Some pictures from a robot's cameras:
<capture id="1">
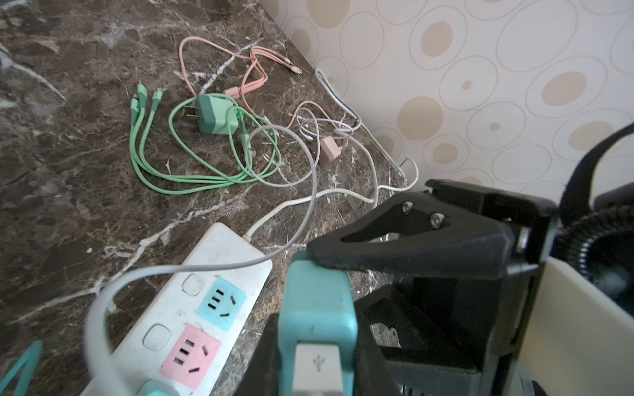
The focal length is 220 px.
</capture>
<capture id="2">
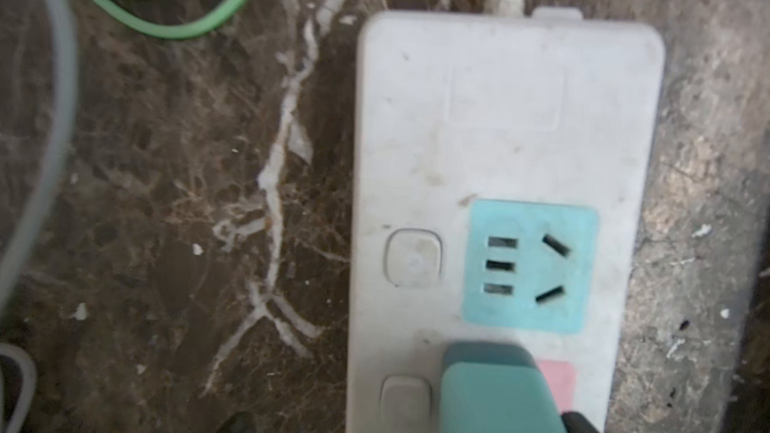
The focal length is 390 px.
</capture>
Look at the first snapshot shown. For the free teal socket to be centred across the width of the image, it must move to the right.
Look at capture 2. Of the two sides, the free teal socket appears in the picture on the right.
